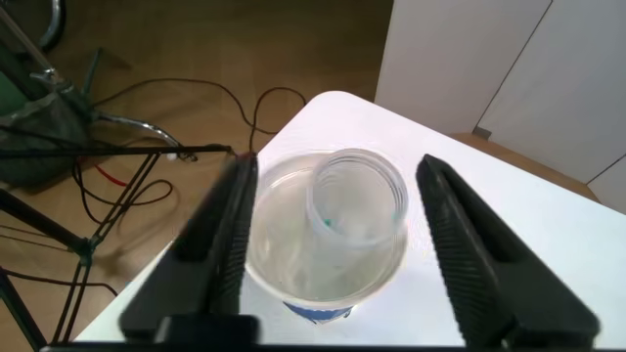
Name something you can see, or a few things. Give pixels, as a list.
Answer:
- cup (323, 240)

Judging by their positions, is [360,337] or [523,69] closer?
[360,337]

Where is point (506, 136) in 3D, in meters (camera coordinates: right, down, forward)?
(0.722, -0.140, 1.139)

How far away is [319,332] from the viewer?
0.646 feet

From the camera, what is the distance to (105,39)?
69.24 inches

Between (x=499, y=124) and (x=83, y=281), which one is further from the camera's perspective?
(x=499, y=124)

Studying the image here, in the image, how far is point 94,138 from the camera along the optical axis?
129.0cm

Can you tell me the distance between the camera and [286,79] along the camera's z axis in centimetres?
151.6

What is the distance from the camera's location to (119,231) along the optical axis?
1.060 meters

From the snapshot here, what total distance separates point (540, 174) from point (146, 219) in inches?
54.65

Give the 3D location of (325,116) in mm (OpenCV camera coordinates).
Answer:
(17, -55, 302)

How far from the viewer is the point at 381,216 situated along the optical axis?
0.477 feet

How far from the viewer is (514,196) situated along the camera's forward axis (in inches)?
9.70

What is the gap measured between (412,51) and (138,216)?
1.035 meters

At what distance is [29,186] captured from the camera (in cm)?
115.1

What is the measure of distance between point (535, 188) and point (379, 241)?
0.191 m

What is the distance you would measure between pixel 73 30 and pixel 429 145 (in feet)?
7.421

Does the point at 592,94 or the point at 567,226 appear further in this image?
the point at 592,94
